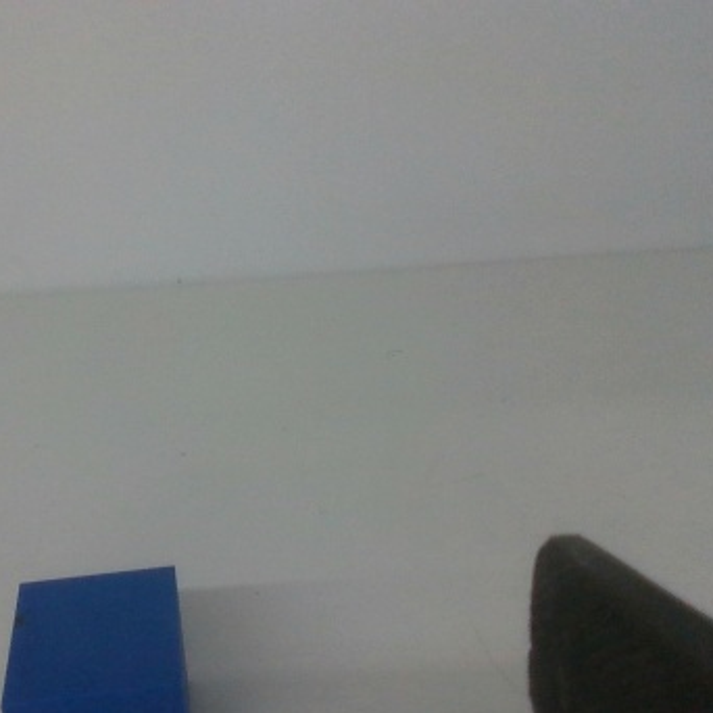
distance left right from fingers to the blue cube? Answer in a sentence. In the left-right direction, the blue cube is displaced from the claw by 4.1 cm to the left.
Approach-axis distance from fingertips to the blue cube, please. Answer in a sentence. Looking down the gripper's axis, the fingertips are behind the blue cube by 13.1 cm.
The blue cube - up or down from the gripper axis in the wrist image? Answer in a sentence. In the camera picture, the vertical way to aim at the blue cube is down.
